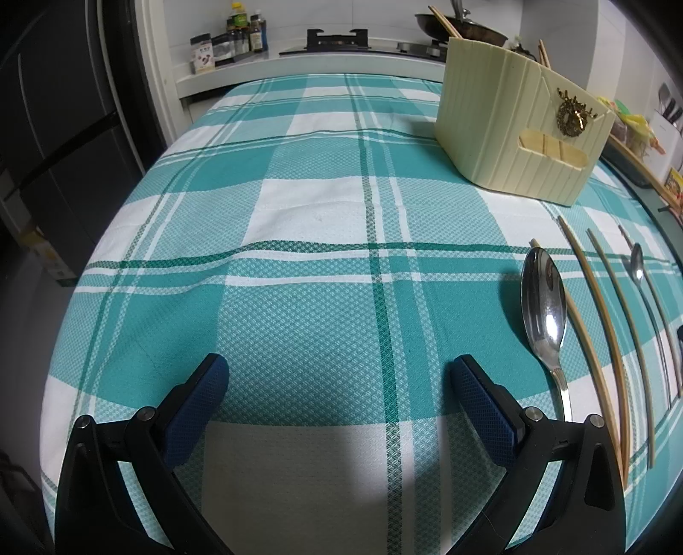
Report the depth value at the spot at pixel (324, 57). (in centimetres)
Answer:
41.2
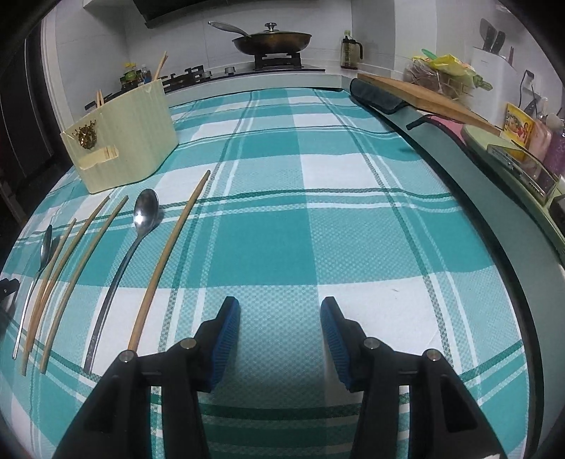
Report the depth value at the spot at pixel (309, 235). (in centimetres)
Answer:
15.9
